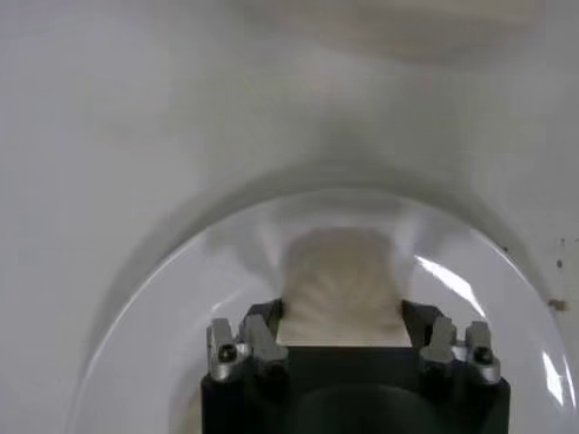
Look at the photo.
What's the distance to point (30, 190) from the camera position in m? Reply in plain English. That's 0.251 m.
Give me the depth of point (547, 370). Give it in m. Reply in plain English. 0.252 m or so.
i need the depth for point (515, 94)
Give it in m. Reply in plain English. The camera is 0.259 m from point (515, 94).
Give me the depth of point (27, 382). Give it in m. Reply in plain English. 0.249 m or so.
